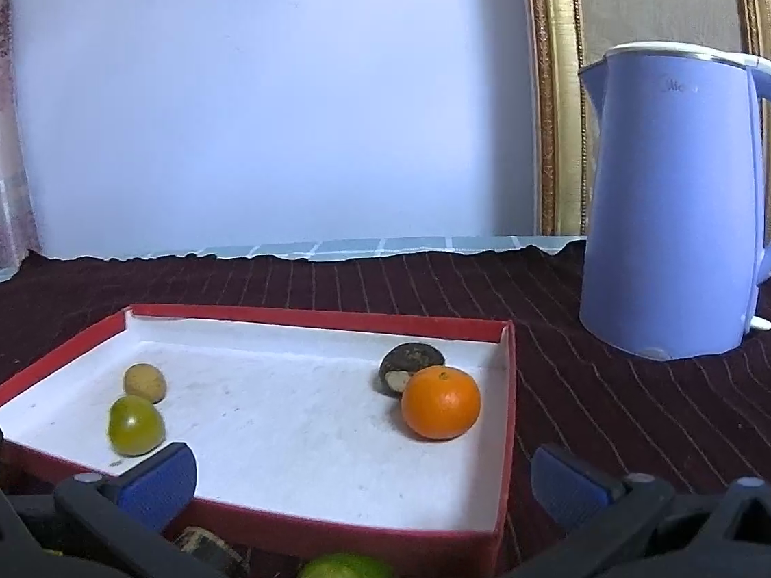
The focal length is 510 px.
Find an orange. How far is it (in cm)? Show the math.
Position in the image: (440, 402)
Edge pixels: (400, 403), (481, 403)
Apparent size = 481 - 400 = 81 px
Actual size ≈ 4.3 cm
Distance from the camera = focal length · actual size / apparent size = 510 · 4.3 / 81 = 27.1 cm
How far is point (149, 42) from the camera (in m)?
0.881
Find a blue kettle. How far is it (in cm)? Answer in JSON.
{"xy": [680, 257], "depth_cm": 30.6}
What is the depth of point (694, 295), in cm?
30.9
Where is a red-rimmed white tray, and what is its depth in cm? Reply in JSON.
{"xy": [311, 464], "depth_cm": 25.9}
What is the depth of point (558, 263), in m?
0.529
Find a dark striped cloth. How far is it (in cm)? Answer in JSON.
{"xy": [702, 424], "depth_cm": 25.1}
